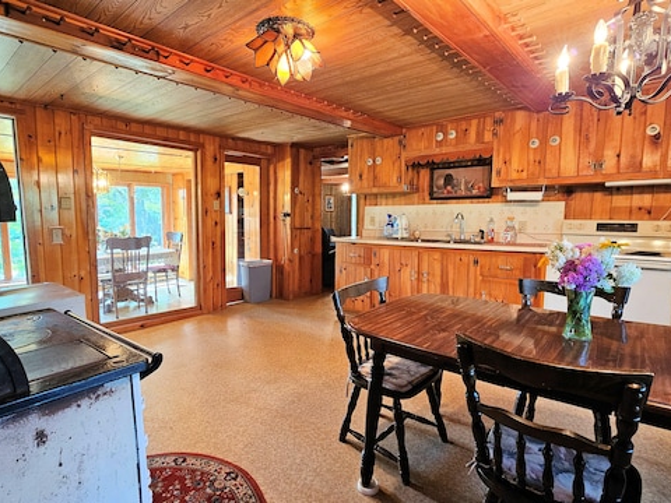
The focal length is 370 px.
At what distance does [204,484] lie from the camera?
5.68 feet

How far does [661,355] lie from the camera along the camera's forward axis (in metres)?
1.35

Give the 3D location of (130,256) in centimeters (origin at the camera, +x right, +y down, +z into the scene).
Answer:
(-282, 7, 500)

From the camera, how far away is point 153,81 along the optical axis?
9.03 feet

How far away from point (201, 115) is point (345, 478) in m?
3.40

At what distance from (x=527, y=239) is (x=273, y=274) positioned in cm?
337

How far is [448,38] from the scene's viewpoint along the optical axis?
6.54 feet

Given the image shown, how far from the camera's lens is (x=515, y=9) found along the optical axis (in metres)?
1.97

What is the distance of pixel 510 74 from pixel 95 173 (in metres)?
5.77

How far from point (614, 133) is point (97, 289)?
5031 mm

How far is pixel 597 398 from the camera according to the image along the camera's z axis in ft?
3.17

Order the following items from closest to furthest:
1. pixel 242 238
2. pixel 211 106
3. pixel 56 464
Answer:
pixel 56 464 → pixel 211 106 → pixel 242 238

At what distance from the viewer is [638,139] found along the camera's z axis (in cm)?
317

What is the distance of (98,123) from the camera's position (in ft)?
11.9

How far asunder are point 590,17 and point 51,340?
2.85 metres

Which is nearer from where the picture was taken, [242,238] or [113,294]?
[113,294]

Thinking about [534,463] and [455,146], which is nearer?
[534,463]

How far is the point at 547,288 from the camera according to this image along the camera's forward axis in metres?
2.12

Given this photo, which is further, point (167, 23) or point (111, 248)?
point (111, 248)

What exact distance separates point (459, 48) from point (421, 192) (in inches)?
104

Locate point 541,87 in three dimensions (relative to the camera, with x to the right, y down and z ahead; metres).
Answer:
(1.55, -1.24, 2.89)

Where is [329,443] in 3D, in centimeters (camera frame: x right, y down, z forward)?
(-4, 106, 205)

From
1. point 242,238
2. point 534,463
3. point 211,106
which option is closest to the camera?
point 534,463
